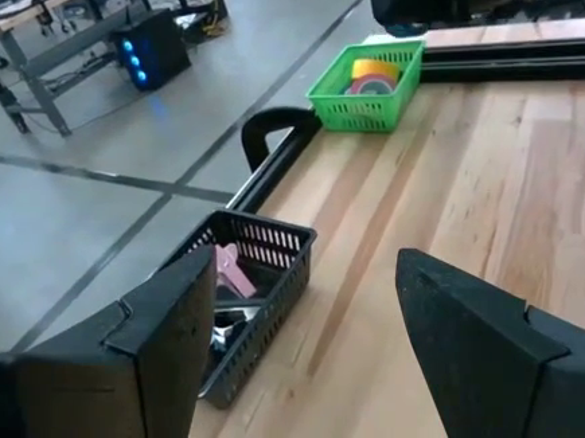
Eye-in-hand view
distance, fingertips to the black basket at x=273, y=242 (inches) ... 10.6
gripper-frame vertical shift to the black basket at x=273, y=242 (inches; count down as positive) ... 4.3
